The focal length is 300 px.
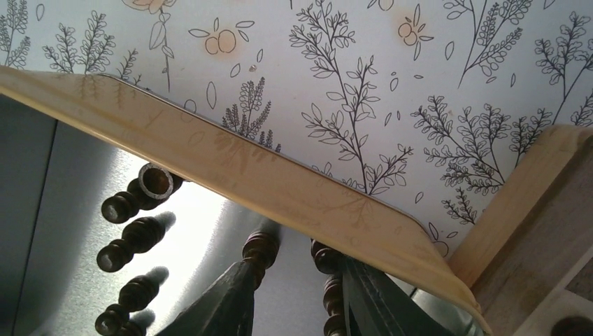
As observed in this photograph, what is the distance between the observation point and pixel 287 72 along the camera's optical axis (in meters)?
0.124

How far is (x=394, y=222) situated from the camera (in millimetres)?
119

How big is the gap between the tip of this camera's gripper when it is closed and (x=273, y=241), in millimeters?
44

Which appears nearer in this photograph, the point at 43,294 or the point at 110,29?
the point at 110,29

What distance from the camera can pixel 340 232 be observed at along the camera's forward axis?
0.298 ft

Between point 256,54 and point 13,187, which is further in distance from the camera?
point 13,187

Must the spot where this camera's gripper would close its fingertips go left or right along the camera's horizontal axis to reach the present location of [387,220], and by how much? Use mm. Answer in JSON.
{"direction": "right", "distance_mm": 33}

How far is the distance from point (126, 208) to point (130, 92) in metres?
0.048

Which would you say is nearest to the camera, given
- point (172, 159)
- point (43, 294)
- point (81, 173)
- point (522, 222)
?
point (172, 159)

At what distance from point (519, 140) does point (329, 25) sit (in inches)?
3.54

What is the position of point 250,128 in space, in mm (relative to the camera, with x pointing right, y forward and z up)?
(-21, 132, 18)

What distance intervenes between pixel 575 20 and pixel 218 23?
0.134 meters

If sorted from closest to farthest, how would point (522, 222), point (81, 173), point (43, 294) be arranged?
point (522, 222)
point (81, 173)
point (43, 294)

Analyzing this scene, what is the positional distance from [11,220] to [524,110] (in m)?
0.244

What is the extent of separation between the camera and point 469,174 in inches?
5.00

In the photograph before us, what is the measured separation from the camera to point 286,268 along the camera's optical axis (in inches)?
5.64

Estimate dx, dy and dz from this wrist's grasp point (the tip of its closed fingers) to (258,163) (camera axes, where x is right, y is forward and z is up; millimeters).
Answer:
(-17, 19, 37)

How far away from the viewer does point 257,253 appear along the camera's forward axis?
130mm

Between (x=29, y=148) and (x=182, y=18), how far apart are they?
97 mm

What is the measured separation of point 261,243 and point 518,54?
0.128 meters

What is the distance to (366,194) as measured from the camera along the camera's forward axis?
0.134 m

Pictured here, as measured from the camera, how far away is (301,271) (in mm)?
143

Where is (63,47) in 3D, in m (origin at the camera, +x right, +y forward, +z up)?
(-0.103, 0.131, 0.054)

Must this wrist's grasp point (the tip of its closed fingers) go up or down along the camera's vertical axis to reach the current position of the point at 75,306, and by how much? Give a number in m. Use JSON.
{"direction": "down", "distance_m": 0.040}

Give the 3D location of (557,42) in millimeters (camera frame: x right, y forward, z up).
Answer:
(97, 111, 48)

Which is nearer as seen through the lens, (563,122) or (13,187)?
(563,122)

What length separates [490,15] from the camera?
0.111 metres
